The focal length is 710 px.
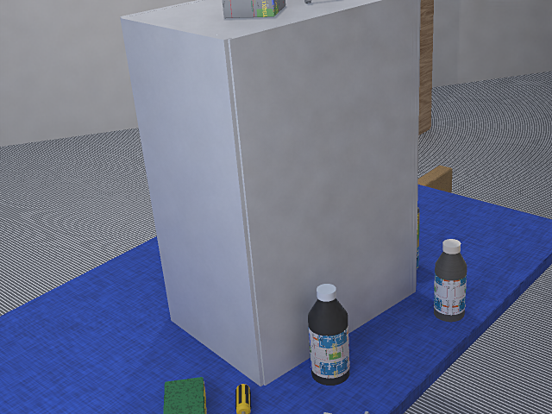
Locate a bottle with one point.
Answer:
[329,338]

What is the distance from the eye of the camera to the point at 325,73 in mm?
1031

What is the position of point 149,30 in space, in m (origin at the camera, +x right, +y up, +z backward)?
(-0.184, 0.256, -1.033)

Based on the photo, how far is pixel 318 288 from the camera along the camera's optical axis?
43.16 inches

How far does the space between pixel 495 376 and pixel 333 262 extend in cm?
125.0

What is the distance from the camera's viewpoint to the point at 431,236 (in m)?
1.545

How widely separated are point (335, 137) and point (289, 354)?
36.5 cm

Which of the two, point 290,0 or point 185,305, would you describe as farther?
point 185,305

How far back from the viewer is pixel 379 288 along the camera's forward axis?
4.195 ft

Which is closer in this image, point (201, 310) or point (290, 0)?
point (290, 0)

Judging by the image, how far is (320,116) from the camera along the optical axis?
1.050 metres

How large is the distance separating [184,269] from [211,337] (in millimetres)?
127

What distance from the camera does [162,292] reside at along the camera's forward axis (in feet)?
4.667

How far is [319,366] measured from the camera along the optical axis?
3.699 ft

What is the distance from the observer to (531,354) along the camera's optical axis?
2268mm

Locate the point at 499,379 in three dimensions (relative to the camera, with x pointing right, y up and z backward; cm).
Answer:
(68.6, -52.7, -217.8)

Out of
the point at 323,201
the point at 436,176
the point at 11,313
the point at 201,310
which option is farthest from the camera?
the point at 436,176

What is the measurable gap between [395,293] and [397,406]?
0.899 ft
